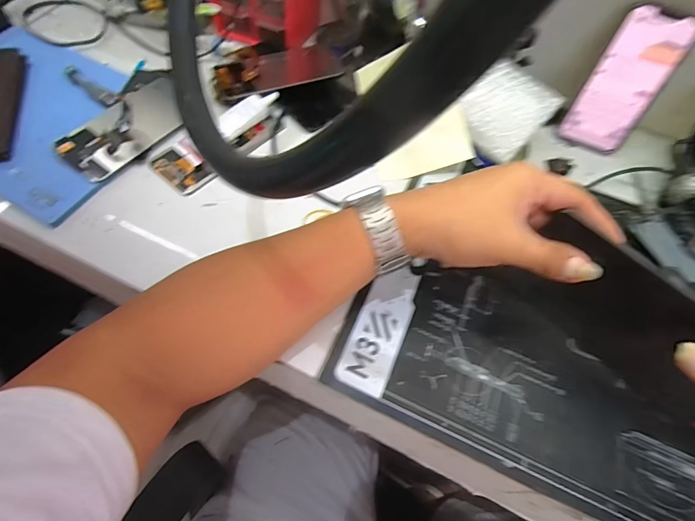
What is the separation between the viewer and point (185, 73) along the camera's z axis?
0.212 meters

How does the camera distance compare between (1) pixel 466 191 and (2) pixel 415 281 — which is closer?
(1) pixel 466 191

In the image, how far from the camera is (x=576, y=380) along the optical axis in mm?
356

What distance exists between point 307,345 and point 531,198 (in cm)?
21.8

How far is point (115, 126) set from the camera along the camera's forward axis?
0.427 metres

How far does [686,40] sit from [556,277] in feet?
1.132

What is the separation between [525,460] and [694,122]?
17.62 inches

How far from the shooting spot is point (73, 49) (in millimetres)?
523

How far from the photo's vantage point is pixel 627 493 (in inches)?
12.49

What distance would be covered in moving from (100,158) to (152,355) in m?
0.284

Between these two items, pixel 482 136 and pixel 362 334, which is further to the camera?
pixel 482 136

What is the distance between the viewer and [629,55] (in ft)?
1.529

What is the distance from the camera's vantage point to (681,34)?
1.449 feet

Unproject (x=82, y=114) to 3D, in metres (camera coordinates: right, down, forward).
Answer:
(-0.350, -0.193, 0.488)

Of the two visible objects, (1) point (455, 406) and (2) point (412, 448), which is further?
(2) point (412, 448)

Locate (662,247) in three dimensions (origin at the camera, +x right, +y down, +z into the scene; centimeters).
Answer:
(31.5, -1.3, 41.9)

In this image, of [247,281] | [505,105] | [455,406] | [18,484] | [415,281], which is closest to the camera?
[18,484]

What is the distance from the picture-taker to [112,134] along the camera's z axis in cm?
42.1

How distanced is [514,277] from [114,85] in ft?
1.717

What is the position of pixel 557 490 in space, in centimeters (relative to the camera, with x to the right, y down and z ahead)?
(16.0, 17.7, 31.4)

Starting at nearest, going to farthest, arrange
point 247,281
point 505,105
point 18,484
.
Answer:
point 18,484
point 247,281
point 505,105

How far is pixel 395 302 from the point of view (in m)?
0.376

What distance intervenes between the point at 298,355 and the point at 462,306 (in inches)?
6.44
